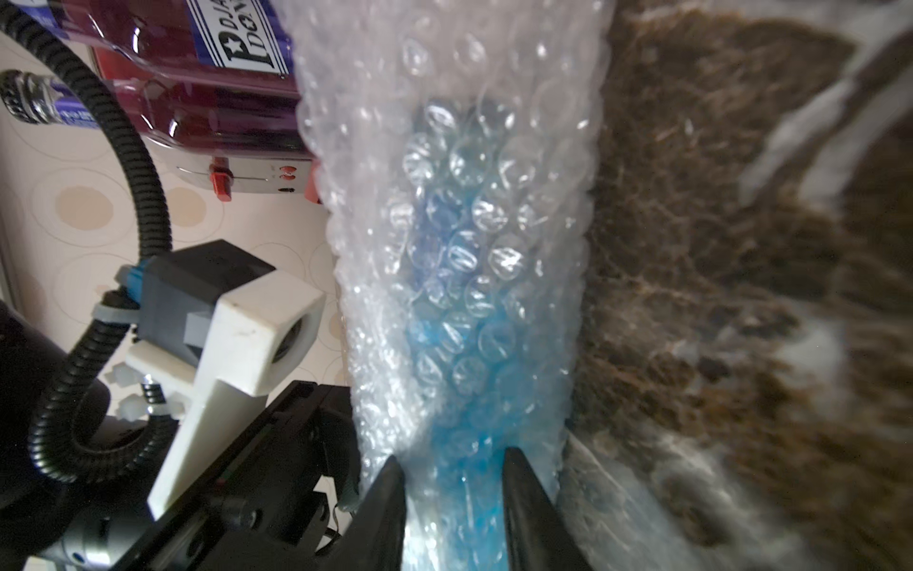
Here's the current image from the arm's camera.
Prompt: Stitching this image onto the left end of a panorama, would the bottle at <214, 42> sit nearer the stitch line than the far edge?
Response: No.

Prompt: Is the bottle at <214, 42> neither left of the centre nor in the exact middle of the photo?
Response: No.

